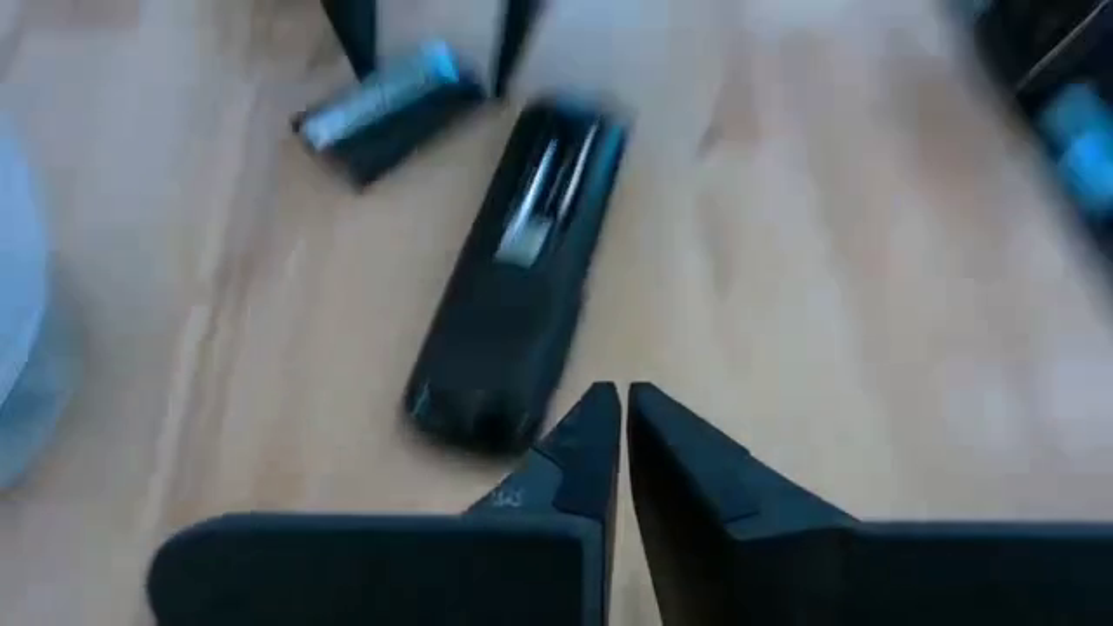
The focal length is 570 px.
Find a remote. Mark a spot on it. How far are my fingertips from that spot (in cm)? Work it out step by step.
Where the fingertips would meet: pixel (613, 414), depth ≈ 11.0 cm
Remote: pixel (513, 268), depth ≈ 18.2 cm
Ahead = object depth - fingertip depth = 18.2 - 11.0 = 7.2 cm
Right of the fingertips ≈ -2.5 cm
Down from the fingertips ≈ -3.4 cm
Distance = sqrt(ahead^2 + right^2 + down^2) = sqrt(7.2^2 + (-2.5)^2 + (-3.4)^2) = 8.3 cm
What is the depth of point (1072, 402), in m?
0.18
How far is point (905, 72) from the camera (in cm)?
25.7
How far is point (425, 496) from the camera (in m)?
0.16
